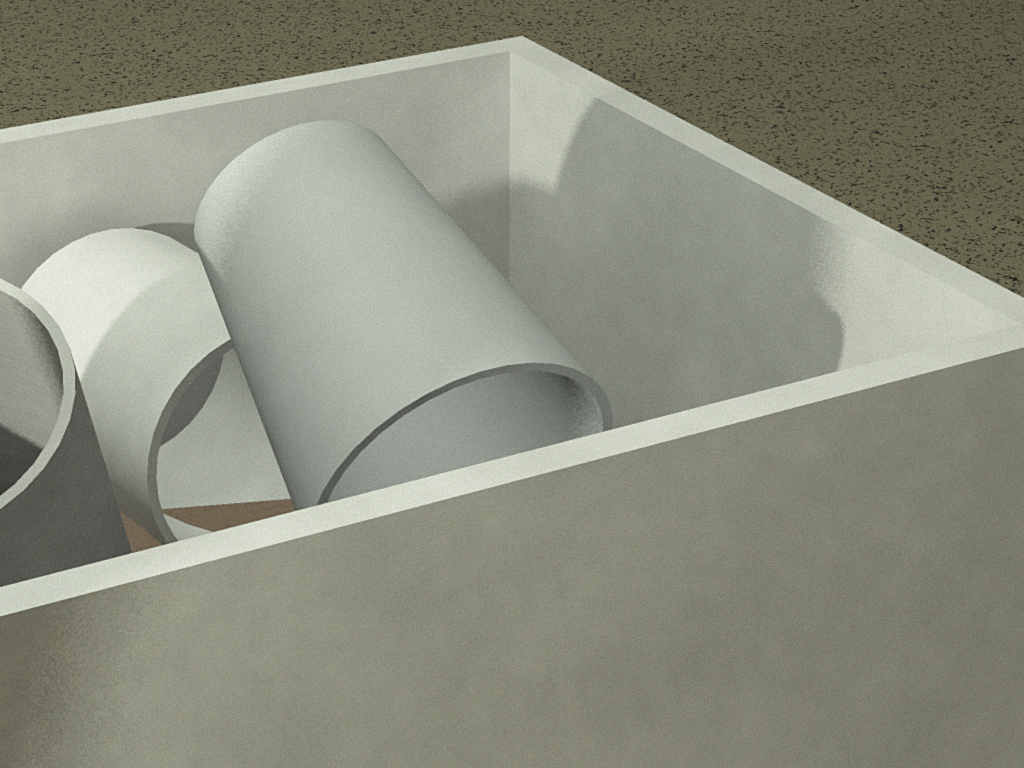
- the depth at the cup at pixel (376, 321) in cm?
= 73.4
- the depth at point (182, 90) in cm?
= 162.2
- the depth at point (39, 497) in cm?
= 69.4
